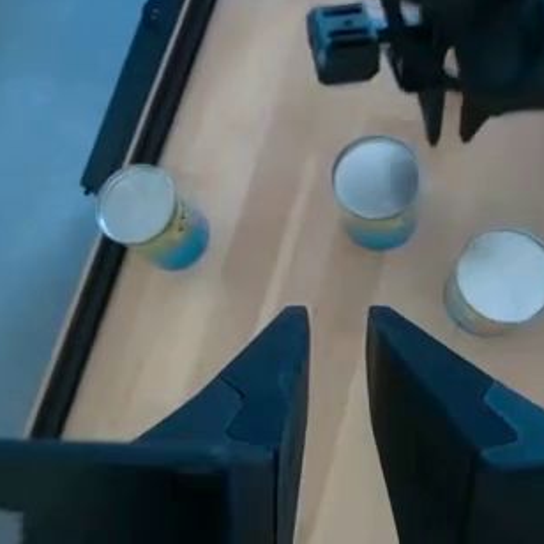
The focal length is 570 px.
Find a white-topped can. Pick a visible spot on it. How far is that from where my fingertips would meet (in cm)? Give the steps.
Where the fingertips would meet: at (335, 332), depth ≈ 11.0 cm
White-topped can: at (502, 278), depth ≈ 39.9 cm
Ahead = object depth − fingertip depth = 39.9 − 11.0 = 28.9 cm
Right of the fingertips ≈ 14.4 cm
Down from the fingertips ≈ 1.3 cm
Distance = √(ahead² + right² + down²) = √(28.9² + 14.4² + 1.3²) = 32.3 cm
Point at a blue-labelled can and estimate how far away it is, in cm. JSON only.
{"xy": [149, 219], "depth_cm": 45.6}
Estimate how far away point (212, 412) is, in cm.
6.4
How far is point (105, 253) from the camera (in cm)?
54.4
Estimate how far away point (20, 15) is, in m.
1.75
